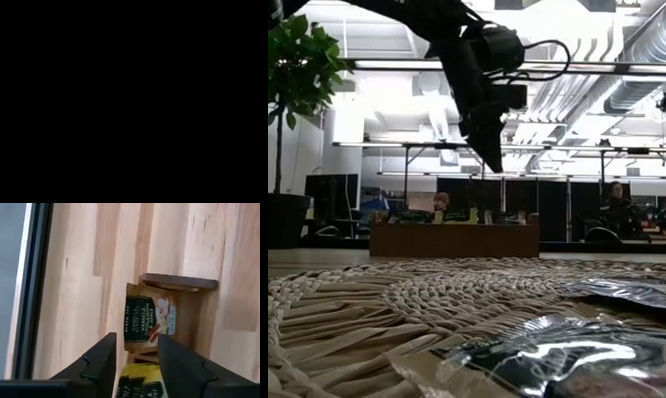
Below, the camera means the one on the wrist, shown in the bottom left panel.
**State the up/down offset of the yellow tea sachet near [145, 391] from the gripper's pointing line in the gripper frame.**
7.6 centimetres down

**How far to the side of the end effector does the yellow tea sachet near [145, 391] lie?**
1.0 centimetres to the right

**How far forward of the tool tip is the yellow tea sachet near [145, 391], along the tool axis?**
4.5 centimetres

